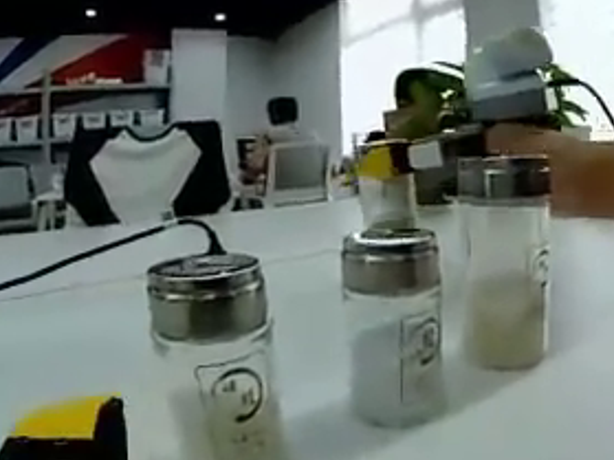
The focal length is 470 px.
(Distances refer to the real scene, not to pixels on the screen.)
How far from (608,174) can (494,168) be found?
12.2 cm

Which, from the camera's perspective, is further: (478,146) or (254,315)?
(478,146)

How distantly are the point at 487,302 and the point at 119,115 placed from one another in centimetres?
501.2

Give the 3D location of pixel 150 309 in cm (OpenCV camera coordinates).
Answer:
(-5.5, 2.8, 15.5)

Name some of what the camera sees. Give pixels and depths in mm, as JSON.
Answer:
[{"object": "potted plant", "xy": [439, 93], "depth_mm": 968}]

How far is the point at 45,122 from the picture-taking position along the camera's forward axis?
13.531 ft

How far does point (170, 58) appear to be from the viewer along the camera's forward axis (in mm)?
4800

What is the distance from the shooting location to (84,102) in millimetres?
4438

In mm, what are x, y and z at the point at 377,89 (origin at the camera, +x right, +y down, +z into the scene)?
(602, -1238, 3912)

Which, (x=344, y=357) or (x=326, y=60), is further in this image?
(x=326, y=60)

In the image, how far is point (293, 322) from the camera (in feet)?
1.160

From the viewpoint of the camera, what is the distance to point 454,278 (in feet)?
1.453

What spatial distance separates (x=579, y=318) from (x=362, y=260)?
0.685 ft

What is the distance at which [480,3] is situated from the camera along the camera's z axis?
2.696m

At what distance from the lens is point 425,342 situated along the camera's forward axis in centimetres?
19.4

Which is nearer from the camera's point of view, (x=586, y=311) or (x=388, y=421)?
(x=388, y=421)

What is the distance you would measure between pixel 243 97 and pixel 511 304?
5.358 m

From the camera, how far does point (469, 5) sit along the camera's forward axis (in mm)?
2794
